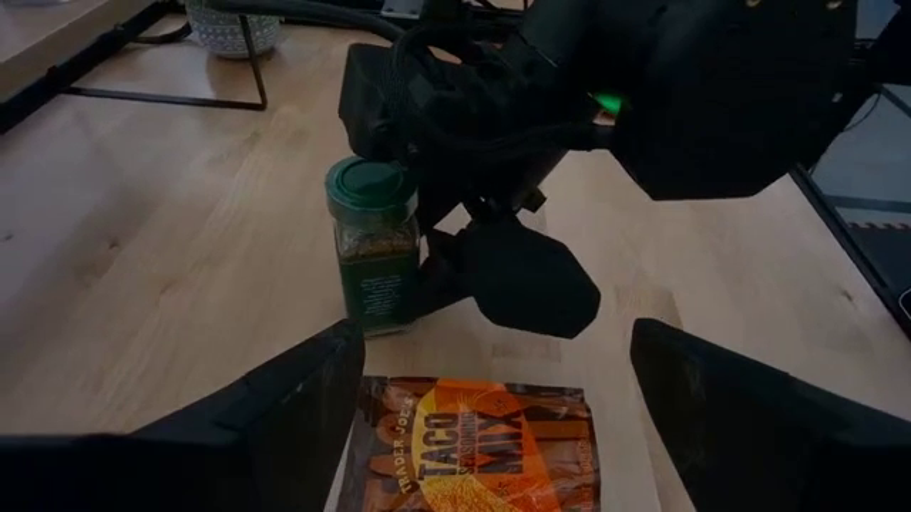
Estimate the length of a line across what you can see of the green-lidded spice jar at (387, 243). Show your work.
True span: about 3.9 cm
Opposite edges: (337, 247), (419, 242)
Span in pixels = sqrt((419 - 337)^2 + (247 - 242)^2) = 82 px
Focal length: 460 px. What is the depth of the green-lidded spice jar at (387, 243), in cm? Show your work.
Depth = focal length * true span / span in pixels = 460 * 3.9 / 82 = 21.9 cm
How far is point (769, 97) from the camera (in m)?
0.13
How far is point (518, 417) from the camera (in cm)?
23.5
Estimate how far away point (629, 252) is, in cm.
35.4
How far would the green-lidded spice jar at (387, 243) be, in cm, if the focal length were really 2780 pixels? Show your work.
Depth = focal length * true span / span in pixels = 2780 * 3.9 / 82 = 132.2 cm
